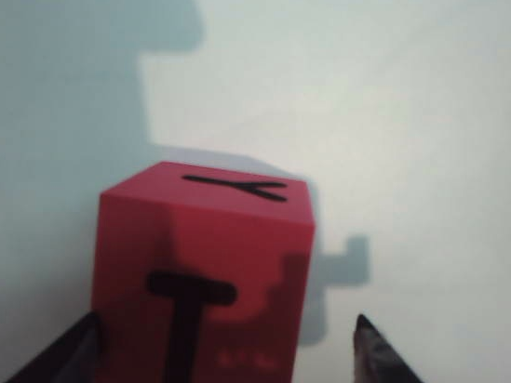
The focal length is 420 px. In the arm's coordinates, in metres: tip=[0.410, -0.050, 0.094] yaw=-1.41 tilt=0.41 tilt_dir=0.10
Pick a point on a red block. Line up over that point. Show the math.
Red block: pixel (206, 227)
Going straight down, the gripper lands at: (225, 328)
Gap right in the image: about -0.005 m
Gap up in the image: about 0.023 m
Image right, in the arm's axes = (cos(yaw), sin(yaw)) = (cos(-1.41), sin(-1.41)) = (0.160, -0.987)
Image up, in the arm's axes = (-sin(yaw), cos(yaw)) = (0.987, 0.160)
Move = gap right * image right + gap up * image up = -0.005 * (0.160, -0.987) + 0.023 * (0.987, 0.160) = (0.022, 0.009) m
Target = tip + move = (0.410, -0.050) + (0.022, 0.009) = (0.432, -0.041) m
Length of the move = sqrt(0.022^2 + 0.009^2) = 0.024 m
Already lined up (within 0.02 m)? 0.024 >= 0.02, so no
